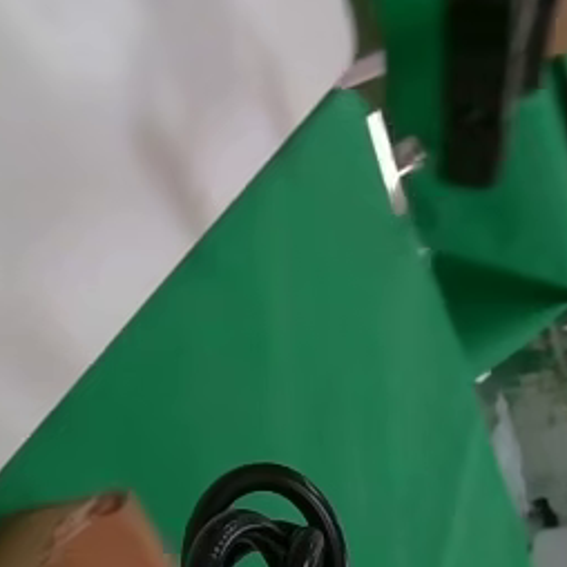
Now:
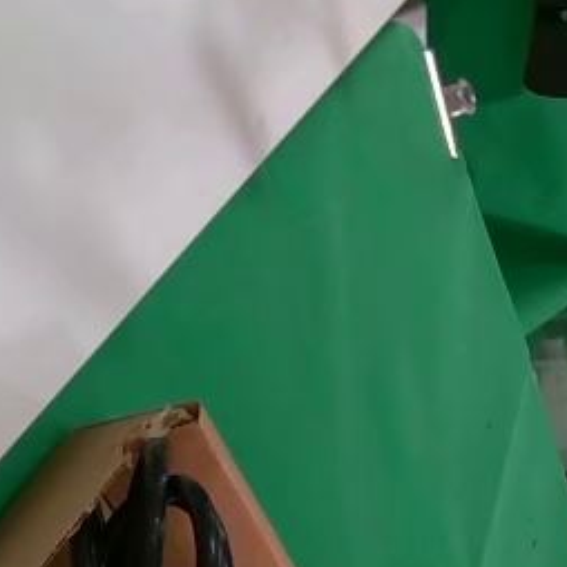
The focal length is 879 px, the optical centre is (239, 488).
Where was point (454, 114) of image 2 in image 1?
[402, 171]
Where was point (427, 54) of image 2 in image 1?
[372, 118]
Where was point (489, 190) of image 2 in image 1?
[447, 233]
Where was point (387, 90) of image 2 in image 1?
[330, 156]
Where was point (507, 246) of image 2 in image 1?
[466, 286]
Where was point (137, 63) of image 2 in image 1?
[74, 153]
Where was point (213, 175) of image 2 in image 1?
[151, 253]
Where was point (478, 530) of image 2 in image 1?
out of view
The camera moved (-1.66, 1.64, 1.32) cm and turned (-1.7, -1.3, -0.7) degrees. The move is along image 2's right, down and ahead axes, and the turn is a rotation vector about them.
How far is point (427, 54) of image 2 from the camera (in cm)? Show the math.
Match in image 1: (372, 118)
Lens distortion: small
Without the rotation = (372, 118) rotated by (1.7, 1.3, 0.7) degrees = (399, 87)
Shift in y = 87 - 54 = 33 px
Pixels from centre = 87 - 488 = -401 px
Depth = (focal length * move down - pixels from centre * move ahead) / shift = (879 * 1.64 - (-401) * 1.32) / 33 = (1441.56 - (-529.32)) / 33 = 1970.88 / 33 = 59.7 cm
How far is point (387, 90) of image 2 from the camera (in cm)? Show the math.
Match in image 1: (330, 156)
Lens distortion: small
Without the rotation = (330, 156) rotated by (1.7, 1.3, 0.7) degrees = (356, 126)
Shift in y = 126 - 90 = 36 px
Pixels from centre = 126 - 488 = -362 px
Depth = (focal length * move down - pixels from centre * move ahead) / shift = (879 * 1.64 - (-362) * 1.32) / 36 = (1441.56 - (-477.84)) / 36 = 1919.4 / 36 = 53.3 cm
